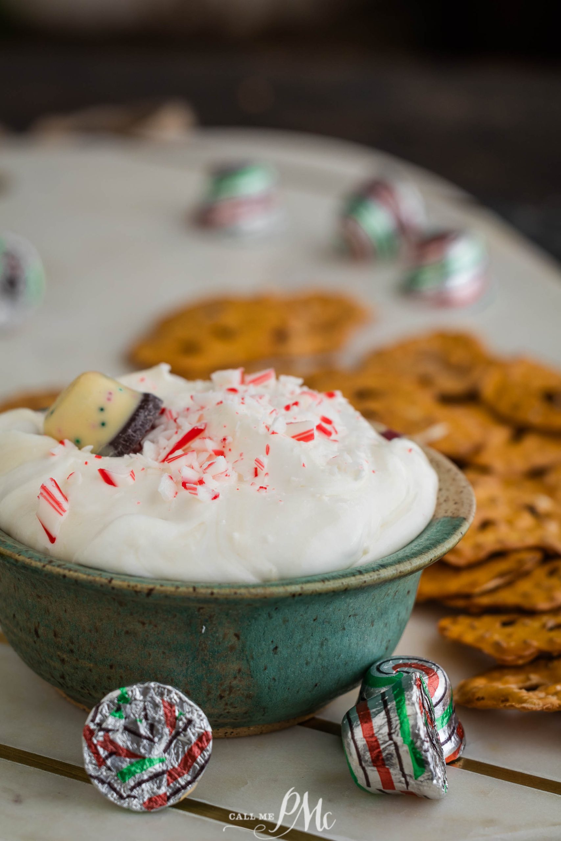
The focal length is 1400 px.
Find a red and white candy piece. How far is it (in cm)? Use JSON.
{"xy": [51, 508], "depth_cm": 28.7}
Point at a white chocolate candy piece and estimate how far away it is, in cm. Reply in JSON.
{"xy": [102, 415], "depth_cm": 31.1}
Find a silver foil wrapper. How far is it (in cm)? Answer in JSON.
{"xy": [395, 741], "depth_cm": 28.3}
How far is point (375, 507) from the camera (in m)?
0.298
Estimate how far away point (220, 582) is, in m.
0.281
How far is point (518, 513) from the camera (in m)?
0.393
